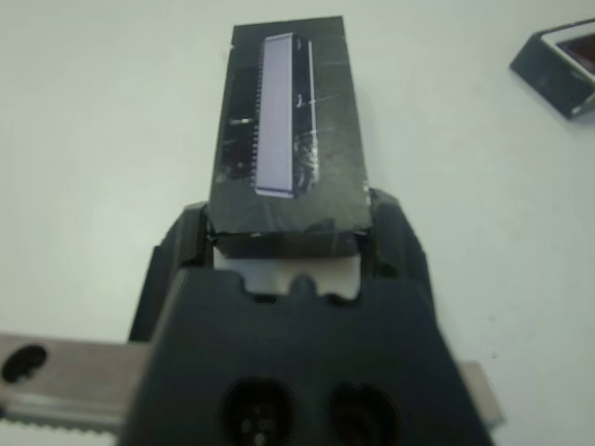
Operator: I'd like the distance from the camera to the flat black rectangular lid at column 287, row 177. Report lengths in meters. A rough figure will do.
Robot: 0.09 meters
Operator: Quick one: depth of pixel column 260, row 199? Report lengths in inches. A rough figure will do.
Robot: 4 inches
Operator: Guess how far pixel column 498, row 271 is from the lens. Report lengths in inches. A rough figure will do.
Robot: 4 inches
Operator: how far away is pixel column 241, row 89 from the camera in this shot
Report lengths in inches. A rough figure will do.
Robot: 5 inches
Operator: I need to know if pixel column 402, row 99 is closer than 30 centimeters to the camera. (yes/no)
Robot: Yes
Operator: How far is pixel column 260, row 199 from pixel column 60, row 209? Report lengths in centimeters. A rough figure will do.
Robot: 11 centimeters
